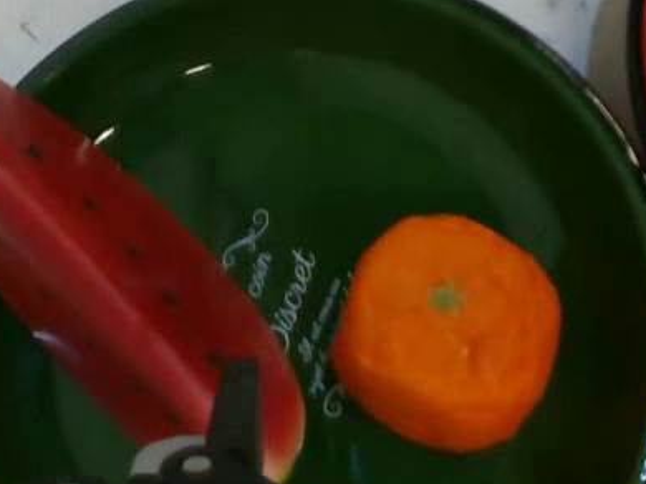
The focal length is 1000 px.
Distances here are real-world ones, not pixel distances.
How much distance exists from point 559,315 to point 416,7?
0.106m

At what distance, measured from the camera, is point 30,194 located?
0.247 meters

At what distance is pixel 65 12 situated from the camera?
0.355 m

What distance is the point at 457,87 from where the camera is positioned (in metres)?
0.315

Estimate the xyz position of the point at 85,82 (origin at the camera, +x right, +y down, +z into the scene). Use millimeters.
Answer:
(-77, -52, 323)

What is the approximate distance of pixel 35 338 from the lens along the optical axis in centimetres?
31.7

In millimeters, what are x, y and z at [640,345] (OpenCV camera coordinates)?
(85, 28, 273)

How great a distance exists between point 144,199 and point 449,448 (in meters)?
0.118

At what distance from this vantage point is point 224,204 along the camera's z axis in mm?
324

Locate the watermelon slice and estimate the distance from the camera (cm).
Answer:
[81,262], 24.2 cm

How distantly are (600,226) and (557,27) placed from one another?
7.7 cm

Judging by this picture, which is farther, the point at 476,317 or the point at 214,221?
the point at 214,221

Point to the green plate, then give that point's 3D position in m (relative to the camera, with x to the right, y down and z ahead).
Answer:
[560, 130], at (0.070, -0.033, 0.295)

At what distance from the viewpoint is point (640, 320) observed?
0.900 ft

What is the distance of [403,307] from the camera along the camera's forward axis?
0.260m

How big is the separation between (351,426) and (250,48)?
12.7cm

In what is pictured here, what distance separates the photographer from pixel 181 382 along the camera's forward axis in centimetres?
23.3

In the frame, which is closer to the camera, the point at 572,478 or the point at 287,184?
the point at 572,478
